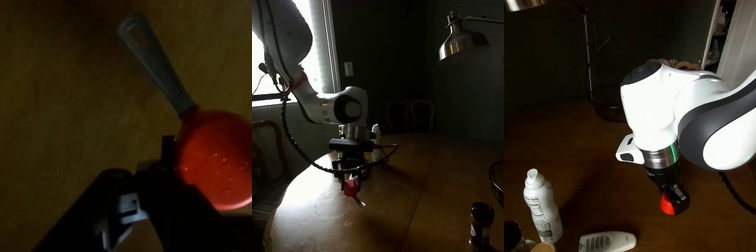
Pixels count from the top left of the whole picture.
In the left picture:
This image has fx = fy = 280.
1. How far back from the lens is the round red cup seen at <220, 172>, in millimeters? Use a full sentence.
Measured from the camera, the round red cup seen at <220, 172> is 135 mm away.
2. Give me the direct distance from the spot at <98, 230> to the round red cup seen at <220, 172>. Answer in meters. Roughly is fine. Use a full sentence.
Taking depth into account, the spot at <98, 230> and the round red cup seen at <220, 172> are 0.07 m apart.
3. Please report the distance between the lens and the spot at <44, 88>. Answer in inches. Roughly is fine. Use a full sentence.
Seen from the camera, the spot at <44, 88> lies at a depth of 9 in.
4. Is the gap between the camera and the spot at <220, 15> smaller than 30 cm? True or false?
True.
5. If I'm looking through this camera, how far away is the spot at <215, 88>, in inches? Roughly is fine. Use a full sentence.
The spot at <215, 88> is at a depth of 9 in.
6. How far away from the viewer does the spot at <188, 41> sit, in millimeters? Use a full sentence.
From the viewpoint of this photo, the spot at <188, 41> is 215 mm away.
